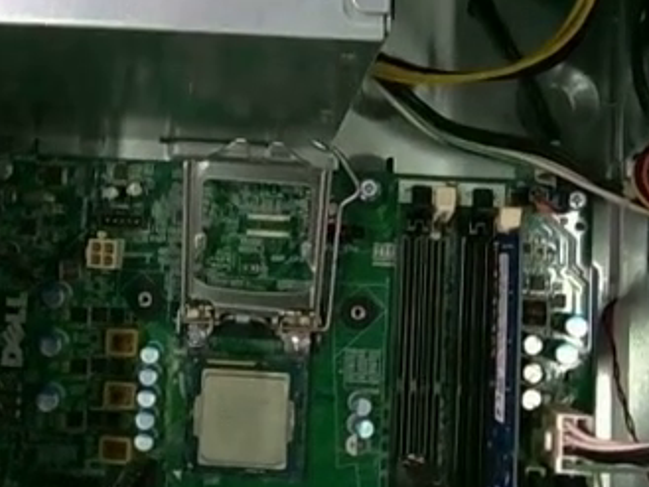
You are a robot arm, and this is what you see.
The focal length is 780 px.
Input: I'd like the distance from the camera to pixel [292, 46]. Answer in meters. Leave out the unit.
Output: 0.14
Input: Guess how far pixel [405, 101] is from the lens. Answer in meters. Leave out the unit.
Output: 0.27
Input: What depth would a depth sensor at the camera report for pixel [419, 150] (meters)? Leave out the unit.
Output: 0.29
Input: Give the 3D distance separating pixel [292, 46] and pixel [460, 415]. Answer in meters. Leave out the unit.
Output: 0.17
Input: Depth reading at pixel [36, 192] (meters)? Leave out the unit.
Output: 0.27
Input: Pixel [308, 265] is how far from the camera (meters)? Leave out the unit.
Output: 0.28
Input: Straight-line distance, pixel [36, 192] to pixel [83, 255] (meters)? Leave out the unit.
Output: 0.03
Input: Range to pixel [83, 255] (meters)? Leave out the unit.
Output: 0.27
